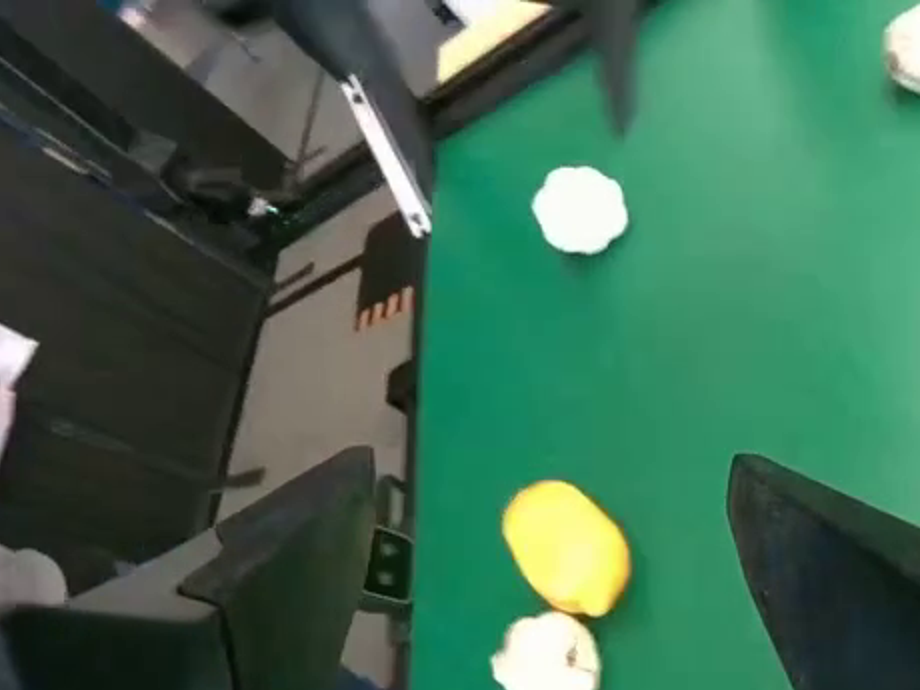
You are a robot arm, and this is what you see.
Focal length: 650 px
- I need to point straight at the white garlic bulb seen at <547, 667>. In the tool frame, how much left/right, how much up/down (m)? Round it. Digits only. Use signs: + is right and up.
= [0.01, -0.18]
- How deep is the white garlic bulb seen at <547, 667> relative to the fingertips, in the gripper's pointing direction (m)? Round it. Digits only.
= 0.13
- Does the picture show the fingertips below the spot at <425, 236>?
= yes
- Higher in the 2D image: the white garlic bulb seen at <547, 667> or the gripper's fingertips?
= the gripper's fingertips
